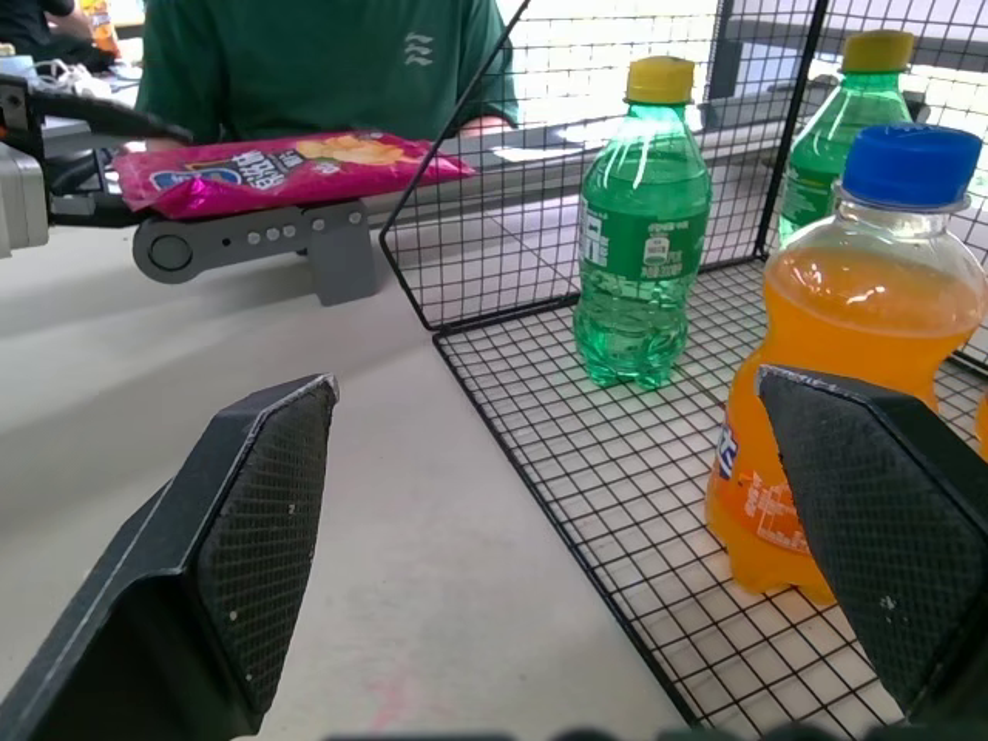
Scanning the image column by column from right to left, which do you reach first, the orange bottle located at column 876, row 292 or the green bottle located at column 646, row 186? The orange bottle
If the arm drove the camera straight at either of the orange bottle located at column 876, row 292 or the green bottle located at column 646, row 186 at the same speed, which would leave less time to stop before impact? The orange bottle
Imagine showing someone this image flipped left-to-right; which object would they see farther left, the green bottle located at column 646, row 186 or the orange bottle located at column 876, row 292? The orange bottle
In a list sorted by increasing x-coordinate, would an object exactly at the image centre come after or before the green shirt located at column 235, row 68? After
